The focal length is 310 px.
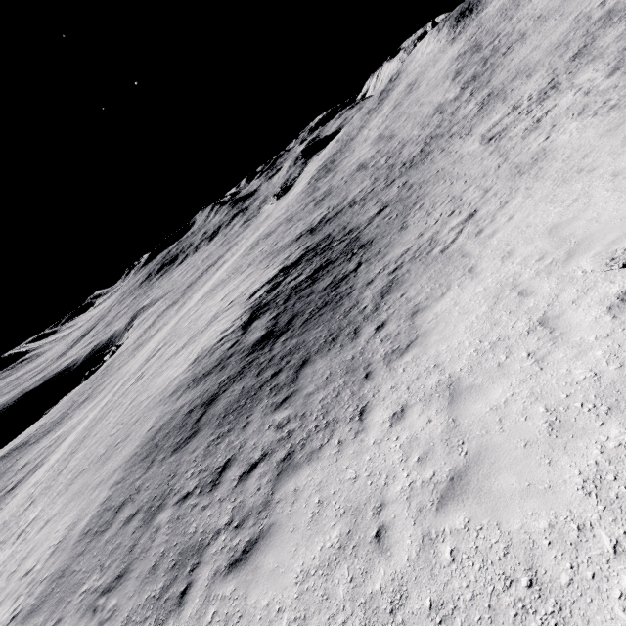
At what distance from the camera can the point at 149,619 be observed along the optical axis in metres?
5.82

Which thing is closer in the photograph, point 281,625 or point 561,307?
point 281,625

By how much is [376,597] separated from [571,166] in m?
13.4

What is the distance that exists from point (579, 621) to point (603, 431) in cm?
203

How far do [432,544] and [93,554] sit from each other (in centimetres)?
939

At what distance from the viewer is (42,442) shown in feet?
147

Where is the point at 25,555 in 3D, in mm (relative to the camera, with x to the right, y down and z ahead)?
(-10942, 9227, 11930)

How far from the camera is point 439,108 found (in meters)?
39.7

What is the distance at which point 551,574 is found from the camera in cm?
310

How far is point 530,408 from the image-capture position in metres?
4.70

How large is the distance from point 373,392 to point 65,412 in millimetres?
64130

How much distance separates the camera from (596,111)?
1288cm

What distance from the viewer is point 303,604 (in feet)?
14.6

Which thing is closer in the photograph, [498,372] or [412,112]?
[498,372]

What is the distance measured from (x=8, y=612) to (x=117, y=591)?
566 centimetres

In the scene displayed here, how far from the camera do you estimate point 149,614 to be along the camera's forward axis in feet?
19.4

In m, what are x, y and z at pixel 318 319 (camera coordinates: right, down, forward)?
(0.23, 0.27, 13.53)

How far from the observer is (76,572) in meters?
8.23

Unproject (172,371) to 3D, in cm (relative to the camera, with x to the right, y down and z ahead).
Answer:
(-847, 351, 1889)

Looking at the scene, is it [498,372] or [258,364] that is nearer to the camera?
[498,372]

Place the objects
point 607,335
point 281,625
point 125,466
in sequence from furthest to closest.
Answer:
1. point 125,466
2. point 607,335
3. point 281,625

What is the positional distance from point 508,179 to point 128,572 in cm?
1859

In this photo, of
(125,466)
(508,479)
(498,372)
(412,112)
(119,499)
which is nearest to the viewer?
(508,479)
